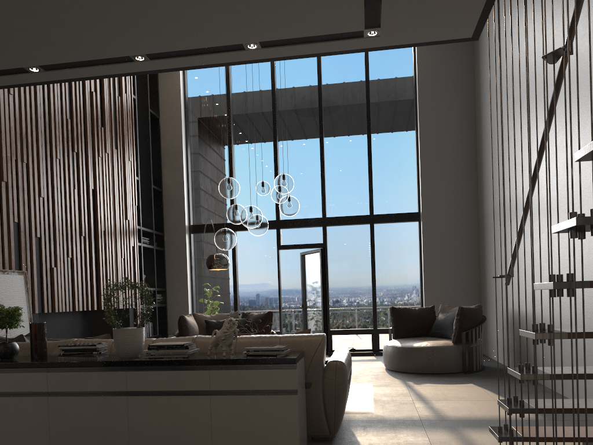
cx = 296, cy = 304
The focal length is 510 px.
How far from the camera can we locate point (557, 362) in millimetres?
5230

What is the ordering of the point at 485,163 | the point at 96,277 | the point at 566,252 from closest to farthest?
the point at 566,252, the point at 96,277, the point at 485,163

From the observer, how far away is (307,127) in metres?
9.34

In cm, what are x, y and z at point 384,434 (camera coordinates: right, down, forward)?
(68, 100, 390)

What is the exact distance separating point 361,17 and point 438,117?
6447mm

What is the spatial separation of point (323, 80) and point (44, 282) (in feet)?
20.5

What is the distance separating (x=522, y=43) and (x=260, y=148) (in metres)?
4.80

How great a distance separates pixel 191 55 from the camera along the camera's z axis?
325cm

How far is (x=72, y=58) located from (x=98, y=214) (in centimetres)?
382

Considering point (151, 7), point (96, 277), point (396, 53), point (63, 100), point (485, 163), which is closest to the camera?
point (151, 7)

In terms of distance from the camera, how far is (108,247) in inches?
280

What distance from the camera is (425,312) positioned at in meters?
7.83

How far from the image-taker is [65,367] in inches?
135

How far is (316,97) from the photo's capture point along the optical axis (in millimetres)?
9303

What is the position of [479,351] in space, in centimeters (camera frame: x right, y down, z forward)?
(249, 63, 688)

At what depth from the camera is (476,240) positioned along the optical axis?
870cm

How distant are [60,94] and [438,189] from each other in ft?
19.5

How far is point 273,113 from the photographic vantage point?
367 inches

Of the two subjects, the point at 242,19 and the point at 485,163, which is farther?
the point at 485,163

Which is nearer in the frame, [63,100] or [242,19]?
[242,19]

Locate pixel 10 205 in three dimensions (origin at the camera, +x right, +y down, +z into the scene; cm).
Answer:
(-291, -101, 515)

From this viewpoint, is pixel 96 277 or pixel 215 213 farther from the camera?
pixel 215 213

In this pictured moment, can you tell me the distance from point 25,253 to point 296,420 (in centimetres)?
383
